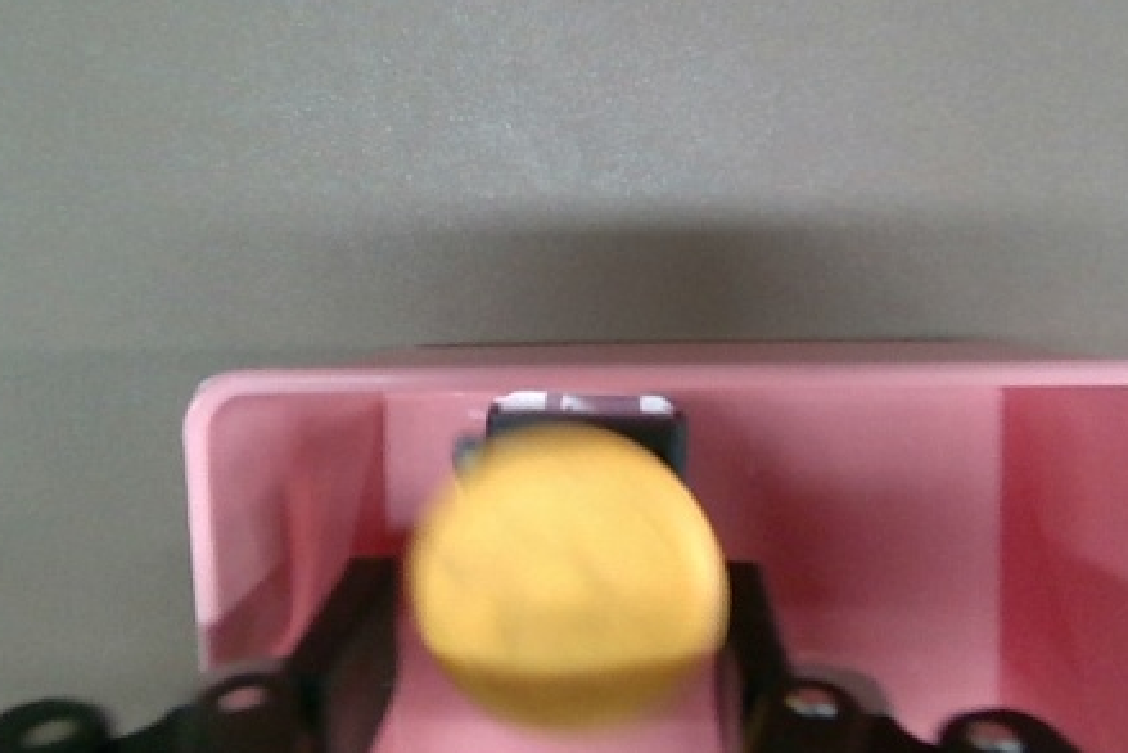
To grasp the yellow button at (569, 574), the gripper must open about 4.1 cm.
When the pink box at (1083, 510) and the yellow button at (569, 574) are compared by distance to the camera, the closer is the yellow button.
